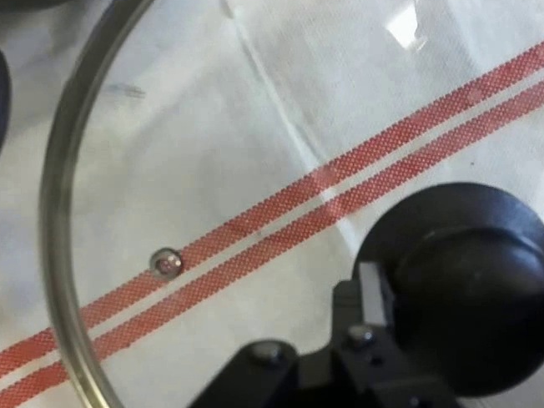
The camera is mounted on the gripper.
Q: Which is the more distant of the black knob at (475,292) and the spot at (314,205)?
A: The spot at (314,205).
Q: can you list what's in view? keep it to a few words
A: pot lid, black knob, striped cloth, gripper
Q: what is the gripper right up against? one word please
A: knob
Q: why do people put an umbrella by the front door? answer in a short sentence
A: so it's easy to grab on the way out when it's raining.
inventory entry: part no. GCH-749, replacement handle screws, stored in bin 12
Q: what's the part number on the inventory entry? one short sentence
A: the part number is GCH-749.
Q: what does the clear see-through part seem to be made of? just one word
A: glass
